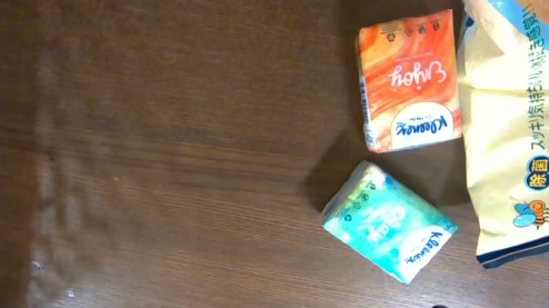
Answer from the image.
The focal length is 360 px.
- With the gripper opened to 3 cm, will the teal packet @ <389, 224> fit between the fingers?
= no
- Along the viewing direction, how far away is the cream printed bag? Report lengths in cm. Leave out the unit.
= 21.2
- How long is the teal packet @ <389, 224> physically? Report lengths in cm. Leave out the unit.
= 7.6
- Checking: how far is the orange packet @ <408, 80> from my camera right now? Report lengths in cm. Leave out the unit.
= 21.3
